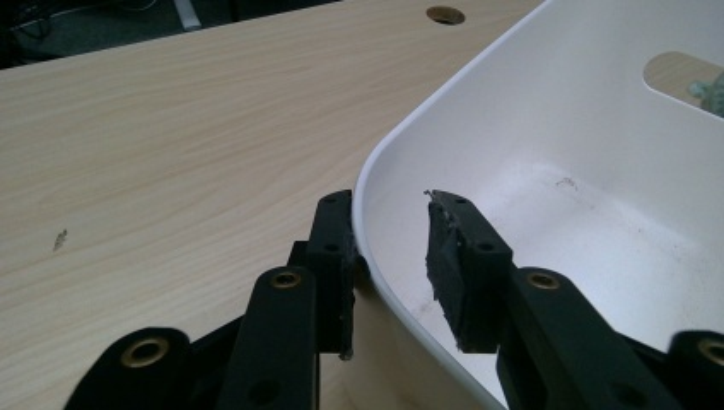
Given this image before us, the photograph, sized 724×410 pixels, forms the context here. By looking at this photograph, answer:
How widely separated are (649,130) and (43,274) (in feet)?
1.329

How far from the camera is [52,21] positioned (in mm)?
1542

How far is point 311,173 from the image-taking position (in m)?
0.287

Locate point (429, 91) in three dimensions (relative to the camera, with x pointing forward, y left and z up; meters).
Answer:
(0.366, -0.067, 0.112)

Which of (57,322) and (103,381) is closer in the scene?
(103,381)

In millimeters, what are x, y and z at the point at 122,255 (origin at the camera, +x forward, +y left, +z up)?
(233, 152, -32)

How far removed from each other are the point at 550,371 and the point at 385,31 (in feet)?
1.445

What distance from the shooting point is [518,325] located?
0.223 ft

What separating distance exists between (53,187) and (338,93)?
23.7 centimetres

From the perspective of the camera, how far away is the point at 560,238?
0.251m

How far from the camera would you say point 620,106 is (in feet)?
0.844

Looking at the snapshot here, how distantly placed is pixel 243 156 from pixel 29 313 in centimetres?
16.1

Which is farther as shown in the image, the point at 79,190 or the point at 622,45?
the point at 79,190

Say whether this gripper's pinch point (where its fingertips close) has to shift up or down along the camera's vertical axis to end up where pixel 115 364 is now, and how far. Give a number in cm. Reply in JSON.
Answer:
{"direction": "down", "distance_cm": 1.7}

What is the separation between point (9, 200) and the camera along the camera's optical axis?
9.88 inches

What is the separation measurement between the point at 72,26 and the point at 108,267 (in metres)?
1.853

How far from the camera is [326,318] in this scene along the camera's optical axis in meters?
0.079

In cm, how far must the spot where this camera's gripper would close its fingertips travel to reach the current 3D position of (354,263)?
2.6

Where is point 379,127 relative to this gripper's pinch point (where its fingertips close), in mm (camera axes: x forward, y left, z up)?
(213, -6, 76)

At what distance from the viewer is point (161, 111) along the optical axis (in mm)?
317

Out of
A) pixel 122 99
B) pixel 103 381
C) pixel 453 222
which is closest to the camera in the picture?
pixel 103 381

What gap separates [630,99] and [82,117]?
422 millimetres

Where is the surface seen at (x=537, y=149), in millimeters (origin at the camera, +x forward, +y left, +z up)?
(272, -129, 41)

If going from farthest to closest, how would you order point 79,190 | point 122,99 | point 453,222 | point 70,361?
point 122,99, point 79,190, point 70,361, point 453,222

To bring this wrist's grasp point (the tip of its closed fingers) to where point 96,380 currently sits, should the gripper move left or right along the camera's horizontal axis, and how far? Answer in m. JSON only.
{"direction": "left", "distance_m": 0.048}

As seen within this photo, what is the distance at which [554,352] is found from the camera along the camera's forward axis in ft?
0.183

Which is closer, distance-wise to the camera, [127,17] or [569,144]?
[569,144]
